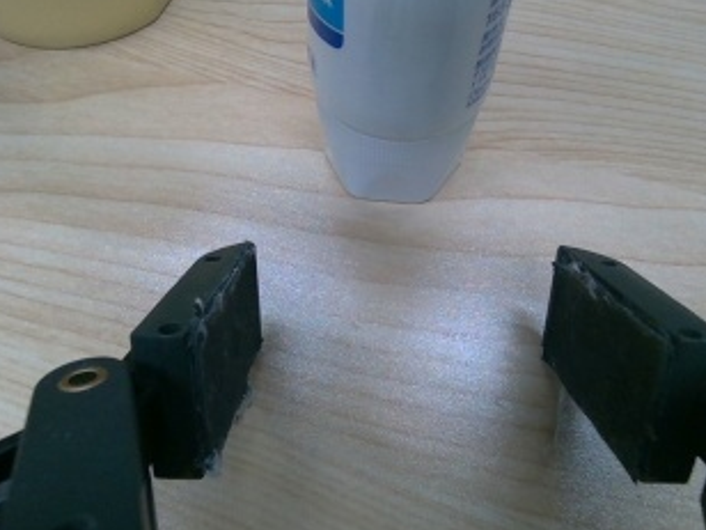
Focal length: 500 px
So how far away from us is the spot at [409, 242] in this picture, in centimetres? I'd estimate 12.0 cm.
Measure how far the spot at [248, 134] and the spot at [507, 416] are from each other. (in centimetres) Estimated: 9.6 cm.
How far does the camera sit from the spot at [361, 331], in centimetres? It's 10.9 cm away.
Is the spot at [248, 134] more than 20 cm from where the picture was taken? Nope.
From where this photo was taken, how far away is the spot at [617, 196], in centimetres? Roughly 12.6 cm from the viewpoint.
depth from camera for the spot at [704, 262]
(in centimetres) It's 11.7 cm away.
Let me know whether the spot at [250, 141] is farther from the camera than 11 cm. Yep.
